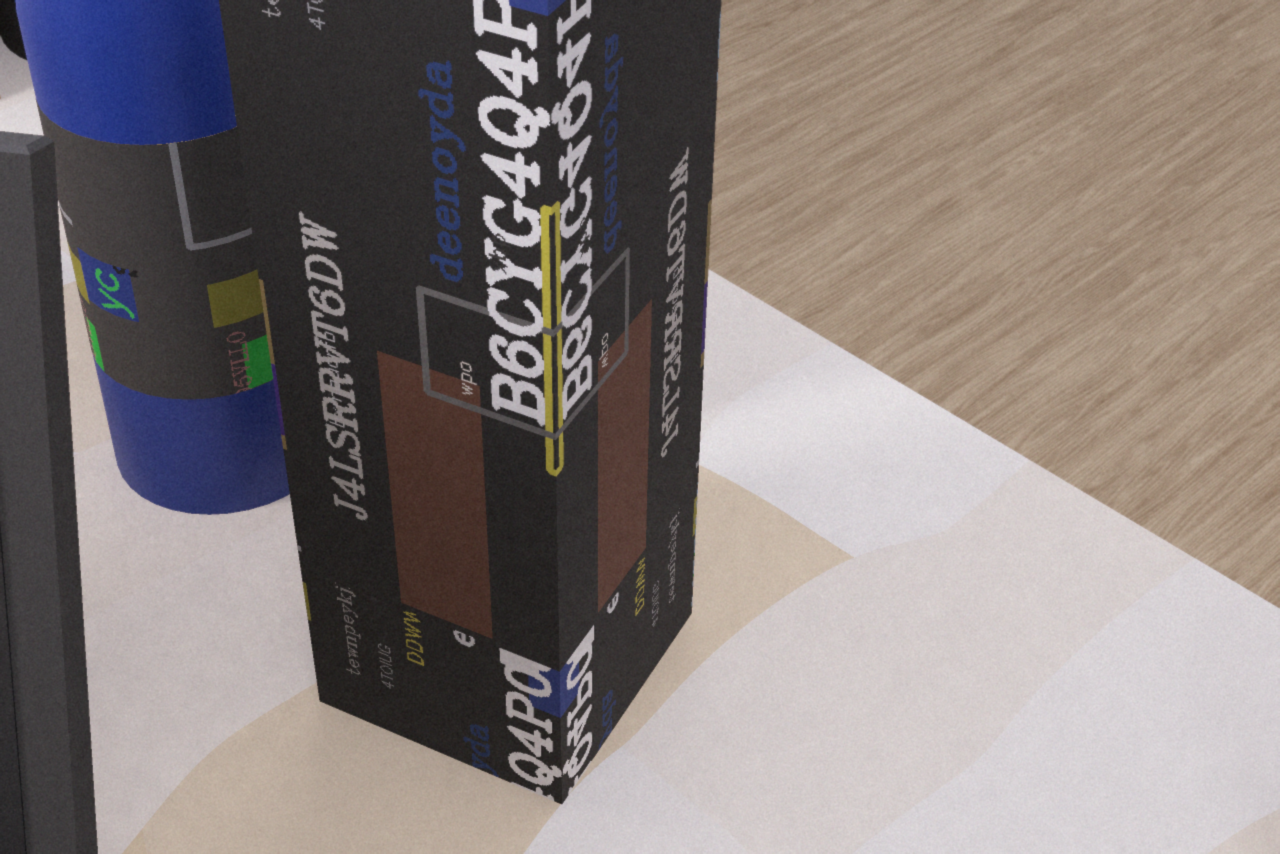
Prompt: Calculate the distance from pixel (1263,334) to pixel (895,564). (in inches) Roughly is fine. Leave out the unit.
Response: 61

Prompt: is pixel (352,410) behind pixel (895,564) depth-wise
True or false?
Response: False

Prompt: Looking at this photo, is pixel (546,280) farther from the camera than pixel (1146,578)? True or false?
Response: False

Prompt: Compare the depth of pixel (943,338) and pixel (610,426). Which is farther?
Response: pixel (943,338)

